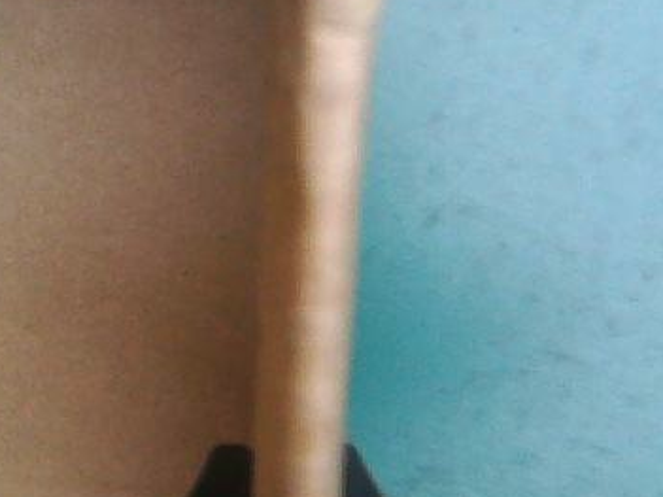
The camera sees the spot at pixel (382, 163) at a depth of 16 cm.
As the crow flies, the spot at pixel (616, 239) to the spot at pixel (422, 72) is 4 cm.
In this image, the depth of the spot at pixel (616, 239) is roughly 17 cm.
The camera sees the spot at pixel (573, 458) at a depth of 17 cm.
